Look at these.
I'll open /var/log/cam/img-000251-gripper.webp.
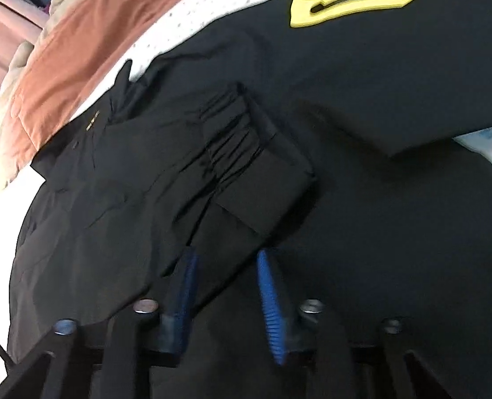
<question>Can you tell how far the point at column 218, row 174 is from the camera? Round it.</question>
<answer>Approximately 15 cm.</answer>
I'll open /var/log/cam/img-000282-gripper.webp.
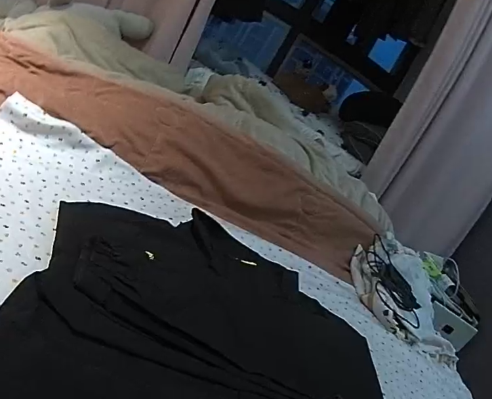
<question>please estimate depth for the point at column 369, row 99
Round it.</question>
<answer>I'd say 213 cm.</answer>
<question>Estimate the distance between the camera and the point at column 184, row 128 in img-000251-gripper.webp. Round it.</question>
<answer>About 18 cm.</answer>
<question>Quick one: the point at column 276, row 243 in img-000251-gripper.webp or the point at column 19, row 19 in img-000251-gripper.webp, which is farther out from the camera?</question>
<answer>That's the point at column 19, row 19 in img-000251-gripper.webp.</answer>
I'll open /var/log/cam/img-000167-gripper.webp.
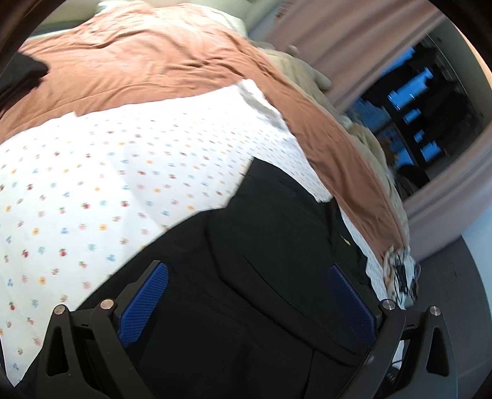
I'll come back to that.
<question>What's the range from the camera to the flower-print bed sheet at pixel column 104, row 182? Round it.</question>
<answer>That's 17 cm.</answer>
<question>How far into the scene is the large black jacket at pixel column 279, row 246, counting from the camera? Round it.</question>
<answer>I'd say 28 cm.</answer>
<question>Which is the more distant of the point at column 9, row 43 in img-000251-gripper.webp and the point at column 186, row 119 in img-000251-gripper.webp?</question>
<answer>The point at column 9, row 43 in img-000251-gripper.webp, by depth.</answer>
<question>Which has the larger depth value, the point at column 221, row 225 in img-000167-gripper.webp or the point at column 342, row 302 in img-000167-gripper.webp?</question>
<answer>The more distant is the point at column 221, row 225 in img-000167-gripper.webp.</answer>
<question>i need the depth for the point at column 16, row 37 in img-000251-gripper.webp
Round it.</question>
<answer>I'd say 80 cm.</answer>
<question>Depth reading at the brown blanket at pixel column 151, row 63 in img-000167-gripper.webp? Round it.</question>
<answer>Close to 34 cm.</answer>
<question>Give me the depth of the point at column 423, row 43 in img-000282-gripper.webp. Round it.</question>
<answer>The camera is 187 cm from the point at column 423, row 43 in img-000282-gripper.webp.</answer>
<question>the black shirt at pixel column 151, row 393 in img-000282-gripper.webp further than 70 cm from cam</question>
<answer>No.</answer>
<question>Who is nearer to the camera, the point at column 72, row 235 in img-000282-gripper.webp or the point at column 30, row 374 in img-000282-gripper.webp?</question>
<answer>The point at column 30, row 374 in img-000282-gripper.webp is nearer the lens.</answer>
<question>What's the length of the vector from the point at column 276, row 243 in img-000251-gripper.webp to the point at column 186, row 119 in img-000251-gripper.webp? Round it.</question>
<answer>The distance is about 11 cm.</answer>
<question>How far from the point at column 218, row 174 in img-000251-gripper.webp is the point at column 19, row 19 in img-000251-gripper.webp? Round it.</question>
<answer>140 cm or so.</answer>
